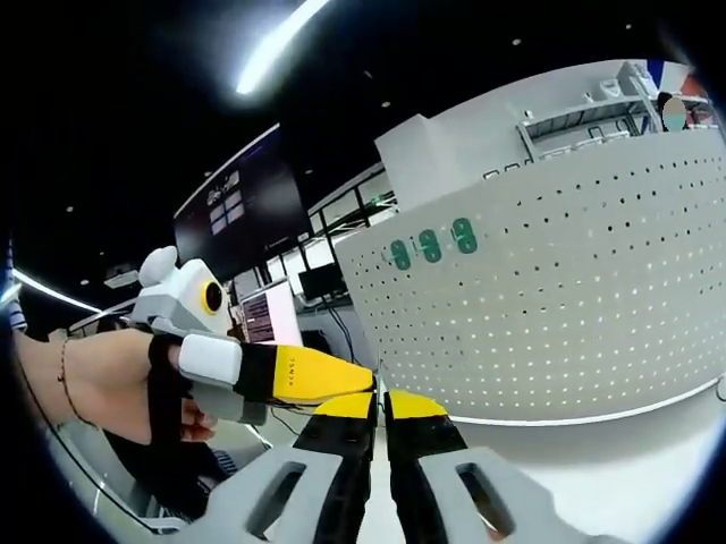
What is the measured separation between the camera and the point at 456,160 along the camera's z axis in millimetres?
2452

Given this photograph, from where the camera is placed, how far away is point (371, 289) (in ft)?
1.340

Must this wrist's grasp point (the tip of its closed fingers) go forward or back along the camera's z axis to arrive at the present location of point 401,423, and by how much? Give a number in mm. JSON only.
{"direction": "back", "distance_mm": 55}

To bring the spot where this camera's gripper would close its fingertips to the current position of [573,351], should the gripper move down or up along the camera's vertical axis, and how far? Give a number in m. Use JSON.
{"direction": "down", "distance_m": 0.037}

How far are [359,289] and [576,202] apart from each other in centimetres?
36.5

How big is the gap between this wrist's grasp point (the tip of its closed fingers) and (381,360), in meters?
0.335

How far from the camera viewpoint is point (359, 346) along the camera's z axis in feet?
7.875

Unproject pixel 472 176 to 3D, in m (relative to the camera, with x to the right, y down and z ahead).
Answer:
(1.082, -1.173, 2.410)

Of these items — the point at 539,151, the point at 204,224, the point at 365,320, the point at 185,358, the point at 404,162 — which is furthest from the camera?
the point at 404,162

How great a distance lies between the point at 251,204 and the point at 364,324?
446 mm

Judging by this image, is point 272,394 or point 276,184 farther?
point 276,184

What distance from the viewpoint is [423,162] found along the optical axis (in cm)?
265.5

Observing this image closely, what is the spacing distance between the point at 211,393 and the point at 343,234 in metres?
4.683

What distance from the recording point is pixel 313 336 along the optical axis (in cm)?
262.3

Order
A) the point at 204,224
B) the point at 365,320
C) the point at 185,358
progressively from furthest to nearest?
the point at 204,224 > the point at 365,320 > the point at 185,358

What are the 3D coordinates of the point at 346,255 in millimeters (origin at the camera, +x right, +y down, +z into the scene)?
(-55, -41, 424)

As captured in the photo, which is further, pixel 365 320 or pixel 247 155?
pixel 247 155

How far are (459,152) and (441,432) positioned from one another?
9.662 ft

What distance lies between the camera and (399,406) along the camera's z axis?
3.38 inches

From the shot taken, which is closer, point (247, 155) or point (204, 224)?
point (247, 155)

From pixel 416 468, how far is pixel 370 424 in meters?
0.029

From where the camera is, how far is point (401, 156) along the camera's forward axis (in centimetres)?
278.2

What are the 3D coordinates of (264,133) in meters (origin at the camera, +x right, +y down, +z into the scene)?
(-0.317, -0.410, 0.529)

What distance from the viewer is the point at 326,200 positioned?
4.561 meters

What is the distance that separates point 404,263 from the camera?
0.350m

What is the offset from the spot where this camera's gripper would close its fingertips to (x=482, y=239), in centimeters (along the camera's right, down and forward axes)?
(11.5, -10.3, 14.0)

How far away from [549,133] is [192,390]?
2.938 metres
